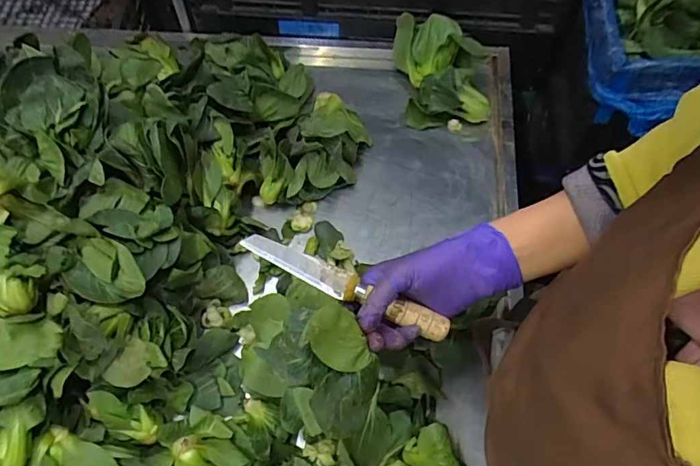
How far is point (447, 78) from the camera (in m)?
0.719
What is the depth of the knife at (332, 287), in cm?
46.5
